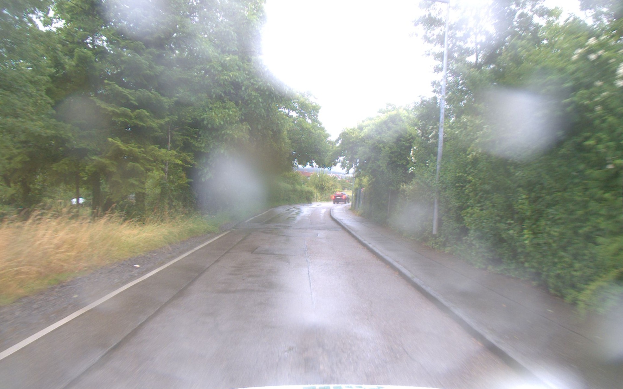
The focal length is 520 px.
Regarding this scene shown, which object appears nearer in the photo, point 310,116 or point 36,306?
point 36,306

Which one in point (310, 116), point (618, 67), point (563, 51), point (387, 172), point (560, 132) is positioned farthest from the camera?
point (310, 116)

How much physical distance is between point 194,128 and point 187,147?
2.34 ft

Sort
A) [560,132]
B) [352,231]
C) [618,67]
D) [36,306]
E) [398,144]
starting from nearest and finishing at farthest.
1. [618,67]
2. [36,306]
3. [560,132]
4. [352,231]
5. [398,144]

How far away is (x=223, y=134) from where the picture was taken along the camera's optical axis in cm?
1848

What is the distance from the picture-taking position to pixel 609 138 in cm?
577

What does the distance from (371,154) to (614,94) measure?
1731cm

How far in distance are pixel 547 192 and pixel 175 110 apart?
42.7ft

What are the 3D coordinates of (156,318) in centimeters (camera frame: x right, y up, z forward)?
(-191, -144, 626)

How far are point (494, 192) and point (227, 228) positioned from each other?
12838mm

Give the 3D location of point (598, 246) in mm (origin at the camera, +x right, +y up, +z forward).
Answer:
(3328, -624, 6187)

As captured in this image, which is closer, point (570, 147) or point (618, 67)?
point (618, 67)

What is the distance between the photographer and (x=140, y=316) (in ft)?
20.5

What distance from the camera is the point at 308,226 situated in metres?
24.1

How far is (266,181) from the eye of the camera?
39.4 m

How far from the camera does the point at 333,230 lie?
22.6 metres

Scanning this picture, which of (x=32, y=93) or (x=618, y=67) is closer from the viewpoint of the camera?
(x=618, y=67)

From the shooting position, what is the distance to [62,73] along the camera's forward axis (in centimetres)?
1650

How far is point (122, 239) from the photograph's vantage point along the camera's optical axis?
1028 centimetres

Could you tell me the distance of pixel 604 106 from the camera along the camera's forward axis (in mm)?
6120

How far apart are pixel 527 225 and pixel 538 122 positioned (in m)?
1.95

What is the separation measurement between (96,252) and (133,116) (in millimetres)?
6782

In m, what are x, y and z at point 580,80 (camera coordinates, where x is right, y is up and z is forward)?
(3.26, 1.30, 6.48)
